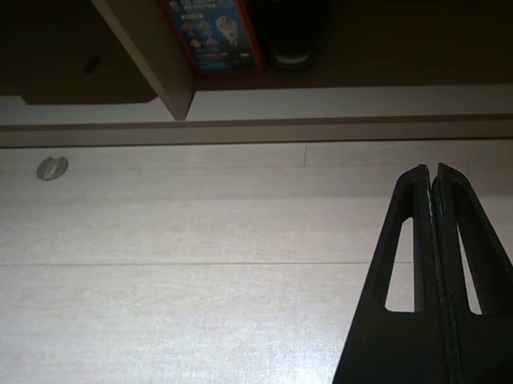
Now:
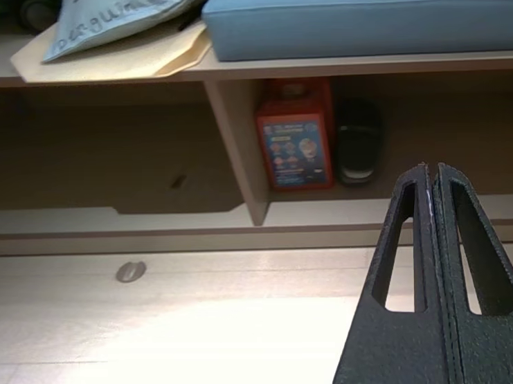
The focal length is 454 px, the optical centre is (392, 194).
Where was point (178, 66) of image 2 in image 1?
out of view
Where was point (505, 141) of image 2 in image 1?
[472, 16]
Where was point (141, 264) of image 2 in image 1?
[63, 160]
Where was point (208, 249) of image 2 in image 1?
[134, 144]
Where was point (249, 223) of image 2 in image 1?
[171, 117]
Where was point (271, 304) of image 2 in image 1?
[200, 206]
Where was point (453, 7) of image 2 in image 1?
out of view
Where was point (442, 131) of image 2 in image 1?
[400, 1]
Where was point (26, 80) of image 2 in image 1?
out of view
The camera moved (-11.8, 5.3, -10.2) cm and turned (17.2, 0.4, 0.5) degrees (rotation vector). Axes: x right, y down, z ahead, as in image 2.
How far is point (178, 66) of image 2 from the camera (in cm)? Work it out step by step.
In image 1: out of view, so can't triangulate
Depth by eye ≈ 68.8 cm
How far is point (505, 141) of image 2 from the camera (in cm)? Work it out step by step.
In image 1: (472, 16)
Lens distortion: small
Corrected for the turn = (472, 16) rotated by (-17.2, -0.4, -0.5) degrees = (463, 160)
Disparity in x = 463 - 505 = -42 px
Pixels from centre = 463 - 392 = 71 px
Depth = (focal length * move right - pixels from centre * move ahead) / disparity = (454 * (-11.8) - 71 * (-10.2)) / (-42) = (-5357.2 - (-724.2)) / (-42) = -4633 / (-42) = 110.3 cm
